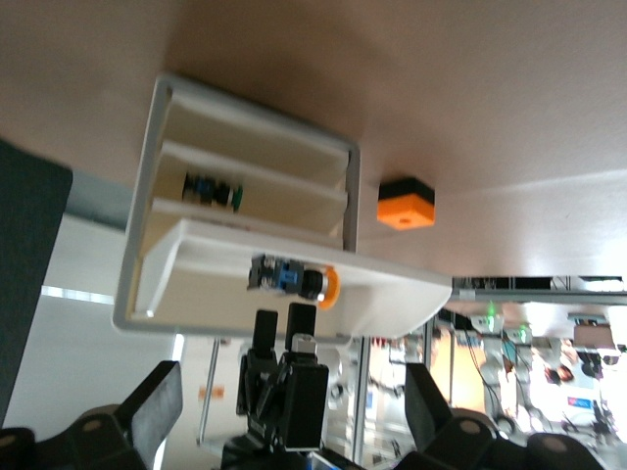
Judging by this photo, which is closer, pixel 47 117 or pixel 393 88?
pixel 393 88

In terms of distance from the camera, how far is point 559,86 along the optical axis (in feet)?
1.300

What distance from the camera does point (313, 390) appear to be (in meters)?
0.340

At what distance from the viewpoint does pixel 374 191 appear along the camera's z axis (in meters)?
0.727

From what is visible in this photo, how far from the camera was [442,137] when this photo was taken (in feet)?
1.697

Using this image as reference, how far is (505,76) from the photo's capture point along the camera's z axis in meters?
0.392

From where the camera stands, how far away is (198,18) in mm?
362

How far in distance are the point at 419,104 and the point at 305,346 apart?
0.310 metres

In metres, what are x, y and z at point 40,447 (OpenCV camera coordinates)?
(-0.074, 0.056, 0.101)

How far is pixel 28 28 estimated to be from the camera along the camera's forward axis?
40.1cm

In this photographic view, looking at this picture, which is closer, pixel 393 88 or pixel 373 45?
pixel 373 45

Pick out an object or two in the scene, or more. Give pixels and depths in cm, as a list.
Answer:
- button (294, 279): 32.7 cm
- drawer (392, 289): 45.0 cm

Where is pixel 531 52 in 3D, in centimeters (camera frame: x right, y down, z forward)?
(20.4, -17.7, 35.7)

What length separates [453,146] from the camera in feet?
1.761

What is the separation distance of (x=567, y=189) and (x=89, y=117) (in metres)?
0.766

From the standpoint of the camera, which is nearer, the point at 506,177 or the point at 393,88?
the point at 393,88

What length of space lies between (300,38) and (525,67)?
22.6 cm

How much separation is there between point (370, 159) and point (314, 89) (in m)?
0.182
